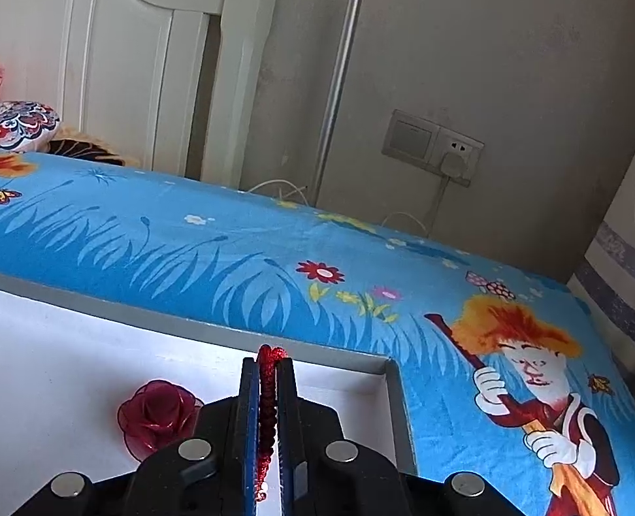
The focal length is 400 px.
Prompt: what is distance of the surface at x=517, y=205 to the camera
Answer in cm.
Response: 69.9 centimetres.

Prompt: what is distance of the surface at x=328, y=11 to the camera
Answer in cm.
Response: 64.9 centimetres.

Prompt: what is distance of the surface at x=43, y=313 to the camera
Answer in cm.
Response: 19.5 centimetres.

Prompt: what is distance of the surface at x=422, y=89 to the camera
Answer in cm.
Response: 66.8 centimetres.

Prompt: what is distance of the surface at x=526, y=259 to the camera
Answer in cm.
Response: 73.2 centimetres.

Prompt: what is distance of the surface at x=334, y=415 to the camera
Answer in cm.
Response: 9.6 centimetres.

